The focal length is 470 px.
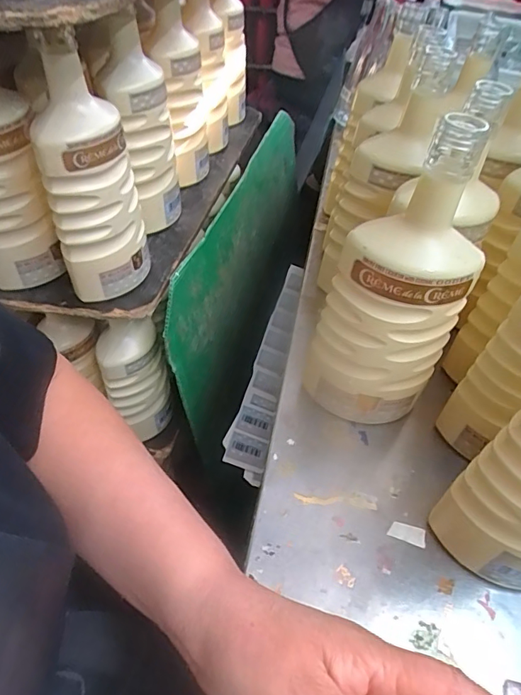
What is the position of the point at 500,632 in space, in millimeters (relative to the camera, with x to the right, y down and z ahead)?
(164, 195, 321)

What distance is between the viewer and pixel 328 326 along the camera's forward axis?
388 mm

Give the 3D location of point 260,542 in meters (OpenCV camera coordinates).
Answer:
(0.000, 0.145, 0.350)

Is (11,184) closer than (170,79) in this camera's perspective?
Yes

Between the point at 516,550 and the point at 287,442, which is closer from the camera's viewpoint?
the point at 516,550

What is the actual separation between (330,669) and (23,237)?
0.45m

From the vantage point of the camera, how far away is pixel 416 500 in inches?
14.90

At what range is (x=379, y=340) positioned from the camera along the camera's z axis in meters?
0.36

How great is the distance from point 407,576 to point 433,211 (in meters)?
0.26

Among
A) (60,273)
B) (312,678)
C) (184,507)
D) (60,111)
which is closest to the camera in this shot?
(312,678)

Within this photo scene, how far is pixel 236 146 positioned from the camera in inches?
28.32

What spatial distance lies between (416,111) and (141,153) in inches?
11.04

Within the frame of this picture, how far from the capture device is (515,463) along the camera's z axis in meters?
0.28

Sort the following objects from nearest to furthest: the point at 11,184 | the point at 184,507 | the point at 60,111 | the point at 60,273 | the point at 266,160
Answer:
the point at 184,507
the point at 60,111
the point at 11,184
the point at 60,273
the point at 266,160

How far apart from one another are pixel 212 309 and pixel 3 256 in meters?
0.25

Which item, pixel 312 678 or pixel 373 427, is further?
pixel 373 427

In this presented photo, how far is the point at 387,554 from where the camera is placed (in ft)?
1.15

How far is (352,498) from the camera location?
378 millimetres

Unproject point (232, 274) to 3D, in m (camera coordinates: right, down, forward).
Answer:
(-0.040, -0.106, 0.677)

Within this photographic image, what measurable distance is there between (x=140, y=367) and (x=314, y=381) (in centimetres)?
25.0

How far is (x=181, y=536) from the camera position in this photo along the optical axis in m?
0.26

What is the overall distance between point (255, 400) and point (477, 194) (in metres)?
0.37

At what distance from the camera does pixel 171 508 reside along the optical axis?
27.8 cm
